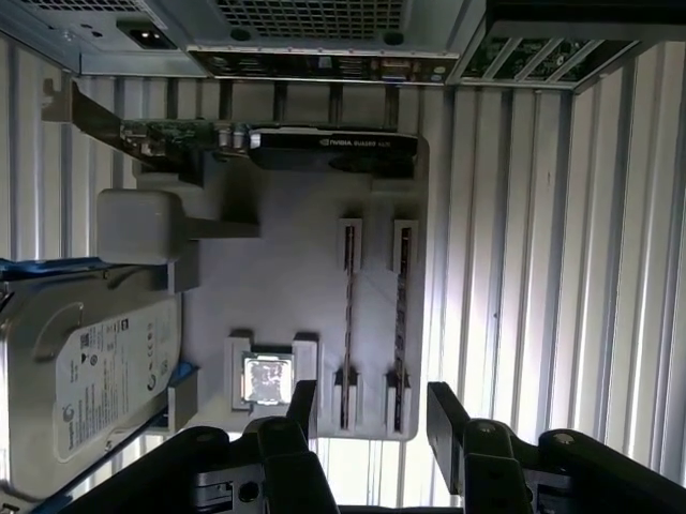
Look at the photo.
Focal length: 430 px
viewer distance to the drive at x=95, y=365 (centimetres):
21.0
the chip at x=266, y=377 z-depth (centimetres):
29.2
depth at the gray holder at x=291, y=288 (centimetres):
29.8
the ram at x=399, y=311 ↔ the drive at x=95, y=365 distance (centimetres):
18.5
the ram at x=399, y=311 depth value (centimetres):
29.6
